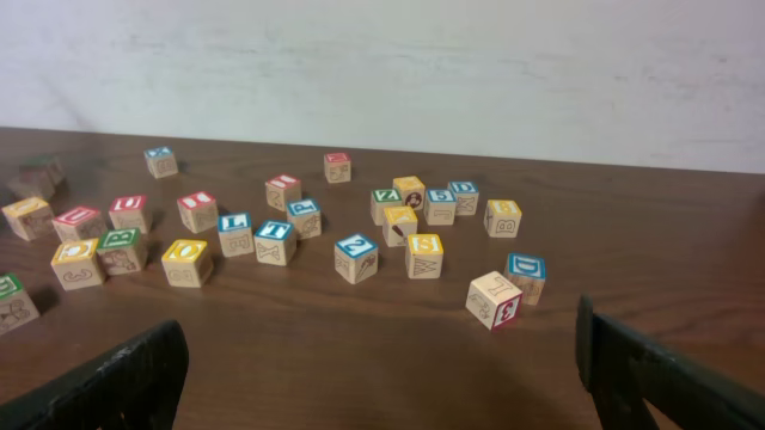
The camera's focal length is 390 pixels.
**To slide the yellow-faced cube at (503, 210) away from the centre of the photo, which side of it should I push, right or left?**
left

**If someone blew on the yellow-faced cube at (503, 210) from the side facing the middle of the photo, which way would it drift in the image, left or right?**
right

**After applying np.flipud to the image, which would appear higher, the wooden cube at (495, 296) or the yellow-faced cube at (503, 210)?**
the wooden cube

